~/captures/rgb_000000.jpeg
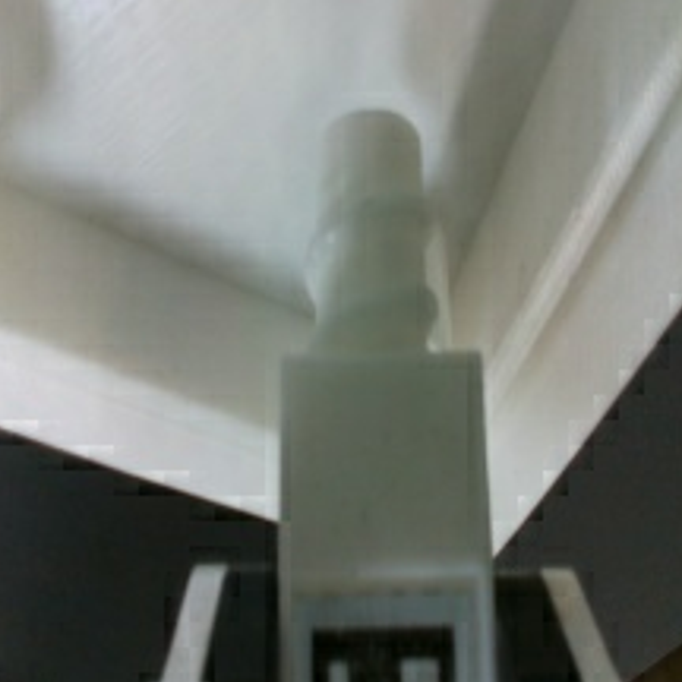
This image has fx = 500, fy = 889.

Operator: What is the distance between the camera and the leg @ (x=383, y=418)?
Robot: 7.3 centimeters
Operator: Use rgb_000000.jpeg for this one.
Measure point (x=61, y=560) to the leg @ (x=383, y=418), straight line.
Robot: 22.7 centimeters
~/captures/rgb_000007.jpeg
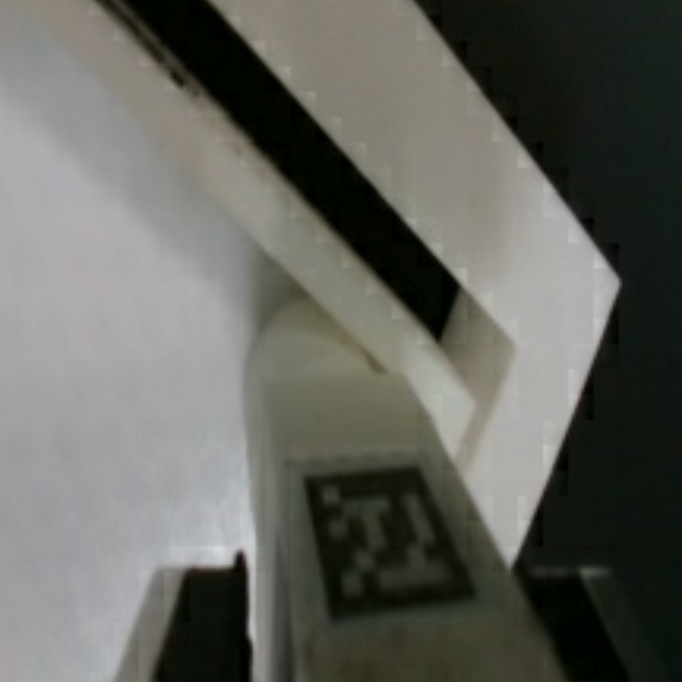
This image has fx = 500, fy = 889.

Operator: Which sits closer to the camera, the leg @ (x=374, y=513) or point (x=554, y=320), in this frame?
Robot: The leg @ (x=374, y=513)
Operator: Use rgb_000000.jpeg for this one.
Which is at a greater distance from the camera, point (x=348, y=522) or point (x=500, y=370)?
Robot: Point (x=500, y=370)
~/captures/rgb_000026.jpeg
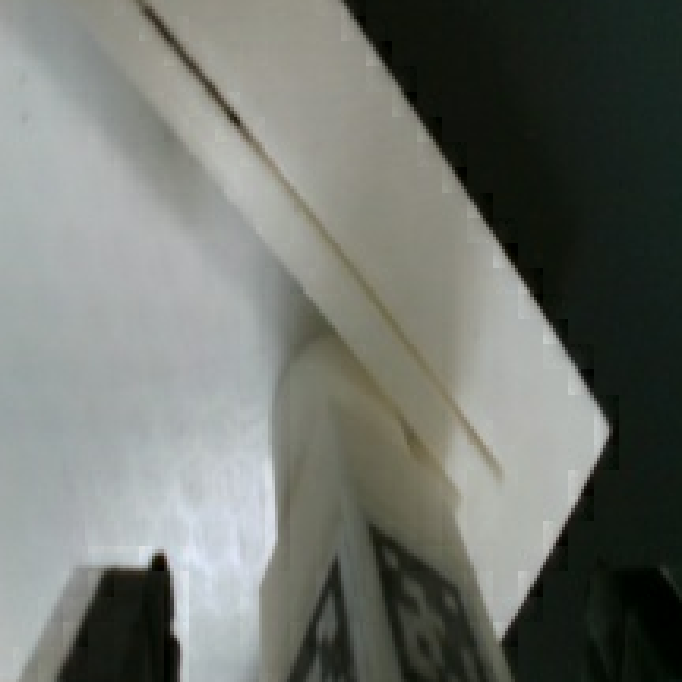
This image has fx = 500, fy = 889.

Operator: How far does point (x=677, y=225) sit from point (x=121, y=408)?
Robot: 15.7 centimeters
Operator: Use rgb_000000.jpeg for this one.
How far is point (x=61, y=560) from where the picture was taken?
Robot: 24.3 centimeters
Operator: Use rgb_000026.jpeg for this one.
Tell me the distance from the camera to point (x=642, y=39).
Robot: 13.2 centimeters
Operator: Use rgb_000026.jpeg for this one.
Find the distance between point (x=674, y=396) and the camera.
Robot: 15.9 centimeters
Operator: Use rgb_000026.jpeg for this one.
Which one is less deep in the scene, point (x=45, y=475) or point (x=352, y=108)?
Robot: Point (x=352, y=108)
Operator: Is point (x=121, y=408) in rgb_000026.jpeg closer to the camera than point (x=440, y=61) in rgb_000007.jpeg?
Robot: No
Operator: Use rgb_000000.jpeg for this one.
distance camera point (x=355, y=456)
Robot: 7.3 centimeters
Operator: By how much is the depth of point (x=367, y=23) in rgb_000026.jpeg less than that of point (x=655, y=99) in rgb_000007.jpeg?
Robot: 2.2 centimeters
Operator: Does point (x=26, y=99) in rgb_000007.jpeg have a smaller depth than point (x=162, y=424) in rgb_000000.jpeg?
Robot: Yes
